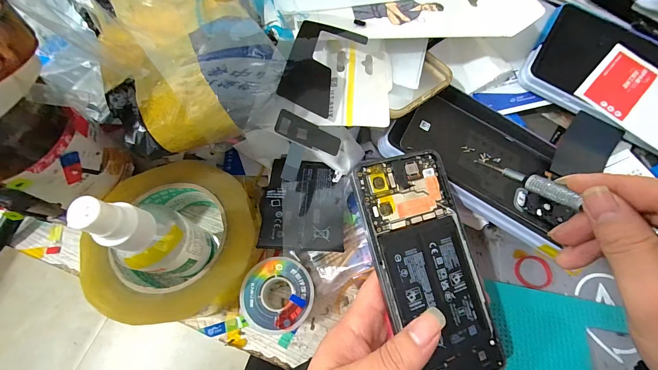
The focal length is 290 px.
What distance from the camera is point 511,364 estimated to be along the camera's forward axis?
8.71 inches

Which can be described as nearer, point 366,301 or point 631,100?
point 366,301

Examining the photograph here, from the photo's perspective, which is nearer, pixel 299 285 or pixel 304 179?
pixel 299 285

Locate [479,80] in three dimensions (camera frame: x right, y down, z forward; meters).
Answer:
(0.144, -0.100, 0.275)

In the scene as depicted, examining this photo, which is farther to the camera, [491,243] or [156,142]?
[491,243]

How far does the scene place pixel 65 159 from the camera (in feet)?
0.62

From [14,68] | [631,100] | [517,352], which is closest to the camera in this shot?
[14,68]

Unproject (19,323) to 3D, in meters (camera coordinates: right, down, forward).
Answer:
(-1.011, 0.453, 0.939)

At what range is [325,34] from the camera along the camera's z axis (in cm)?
21.8

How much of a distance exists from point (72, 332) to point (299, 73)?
116.1 centimetres

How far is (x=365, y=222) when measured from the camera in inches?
7.68

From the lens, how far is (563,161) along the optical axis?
257mm

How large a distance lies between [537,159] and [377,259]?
0.19 meters

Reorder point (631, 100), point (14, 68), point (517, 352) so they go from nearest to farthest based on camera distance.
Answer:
point (14, 68) < point (517, 352) < point (631, 100)

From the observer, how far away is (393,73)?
241 mm

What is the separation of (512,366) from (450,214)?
0.13 meters

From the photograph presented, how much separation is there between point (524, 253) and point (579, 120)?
0.13 meters

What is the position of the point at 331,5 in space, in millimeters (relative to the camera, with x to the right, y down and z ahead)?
(2, -155, 247)

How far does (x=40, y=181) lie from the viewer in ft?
0.60

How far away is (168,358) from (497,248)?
1.01 metres

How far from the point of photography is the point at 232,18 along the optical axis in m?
0.21

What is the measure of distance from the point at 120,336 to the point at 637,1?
4.215 feet

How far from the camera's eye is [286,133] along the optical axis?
0.630ft
